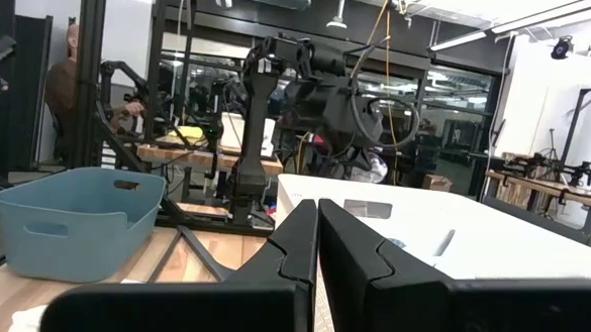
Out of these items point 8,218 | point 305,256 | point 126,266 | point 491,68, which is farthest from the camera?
point 491,68

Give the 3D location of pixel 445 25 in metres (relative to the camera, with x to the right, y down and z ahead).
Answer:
(2.249, -2.111, 4.886)

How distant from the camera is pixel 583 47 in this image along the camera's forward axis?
13.361ft

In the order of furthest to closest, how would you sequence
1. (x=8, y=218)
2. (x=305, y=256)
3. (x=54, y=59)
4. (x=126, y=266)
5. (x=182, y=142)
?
(x=54, y=59)
(x=182, y=142)
(x=126, y=266)
(x=8, y=218)
(x=305, y=256)

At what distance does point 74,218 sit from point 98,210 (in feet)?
0.91

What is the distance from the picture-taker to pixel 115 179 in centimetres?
71.1

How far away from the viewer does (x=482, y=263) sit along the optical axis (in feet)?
1.44

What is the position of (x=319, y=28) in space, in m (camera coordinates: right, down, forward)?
(0.364, -2.056, 4.870)

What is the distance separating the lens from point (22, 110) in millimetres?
3242

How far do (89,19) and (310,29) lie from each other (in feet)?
14.99

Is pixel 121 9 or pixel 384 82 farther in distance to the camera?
pixel 384 82

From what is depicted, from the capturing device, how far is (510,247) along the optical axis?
0.41m

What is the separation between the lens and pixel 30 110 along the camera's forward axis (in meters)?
3.28

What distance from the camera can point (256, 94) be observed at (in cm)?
73.0

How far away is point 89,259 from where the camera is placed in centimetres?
48.6

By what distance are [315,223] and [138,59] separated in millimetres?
4003

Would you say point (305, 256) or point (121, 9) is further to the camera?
point (121, 9)

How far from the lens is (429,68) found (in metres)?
4.97

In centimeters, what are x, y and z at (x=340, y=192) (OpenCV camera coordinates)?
(6.7, 3.9, 48.6)

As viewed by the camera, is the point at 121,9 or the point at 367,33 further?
the point at 367,33

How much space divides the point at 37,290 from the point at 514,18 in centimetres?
559.6

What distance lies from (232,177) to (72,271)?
14.78 inches

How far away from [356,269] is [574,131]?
4.69m
